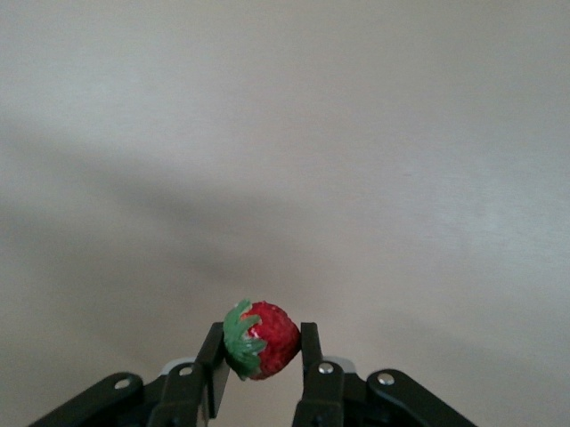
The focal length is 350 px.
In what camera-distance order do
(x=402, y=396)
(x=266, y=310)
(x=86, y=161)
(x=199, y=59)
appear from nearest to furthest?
(x=402, y=396)
(x=266, y=310)
(x=199, y=59)
(x=86, y=161)

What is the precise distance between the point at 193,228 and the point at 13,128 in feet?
0.739

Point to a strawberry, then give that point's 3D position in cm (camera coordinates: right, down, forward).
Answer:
(262, 341), at (-1.0, 5.0, 13.6)

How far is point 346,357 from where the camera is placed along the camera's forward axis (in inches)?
12.07

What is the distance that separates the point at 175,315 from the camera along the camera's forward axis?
0.333 metres

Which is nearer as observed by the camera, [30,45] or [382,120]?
[382,120]

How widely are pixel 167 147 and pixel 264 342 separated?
0.813 feet

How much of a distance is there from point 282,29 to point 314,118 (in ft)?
0.279

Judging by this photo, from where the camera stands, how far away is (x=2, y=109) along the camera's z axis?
35.9 cm

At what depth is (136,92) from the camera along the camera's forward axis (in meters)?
0.332

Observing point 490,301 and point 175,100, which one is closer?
point 490,301

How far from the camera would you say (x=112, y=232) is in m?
0.342

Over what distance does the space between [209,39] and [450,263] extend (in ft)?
0.964

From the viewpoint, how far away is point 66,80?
0.345 meters

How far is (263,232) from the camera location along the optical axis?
1.037 ft

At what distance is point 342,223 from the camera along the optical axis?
0.996ft

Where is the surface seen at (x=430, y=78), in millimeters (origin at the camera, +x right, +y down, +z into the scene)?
(120, -114, 286)

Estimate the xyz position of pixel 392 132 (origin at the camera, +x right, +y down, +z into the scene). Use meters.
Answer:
(0.090, -0.071, 0.293)
